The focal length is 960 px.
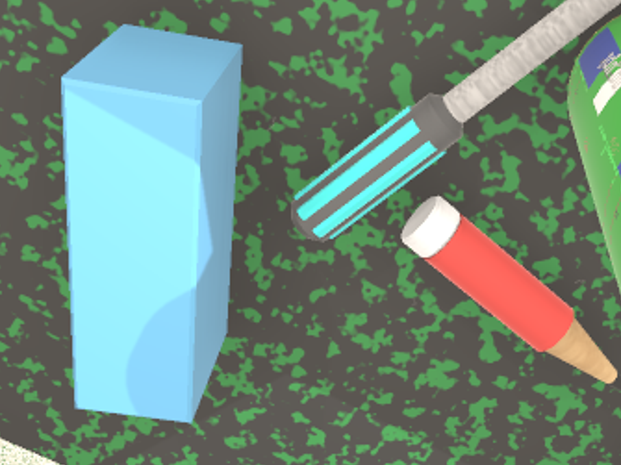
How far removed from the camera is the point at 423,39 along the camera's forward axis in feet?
0.963

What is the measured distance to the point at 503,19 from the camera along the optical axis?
0.287 meters

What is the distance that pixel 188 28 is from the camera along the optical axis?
303 mm

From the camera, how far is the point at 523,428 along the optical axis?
1.156ft
